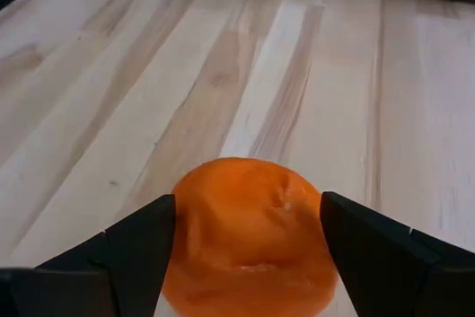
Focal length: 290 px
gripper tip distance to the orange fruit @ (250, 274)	23 mm
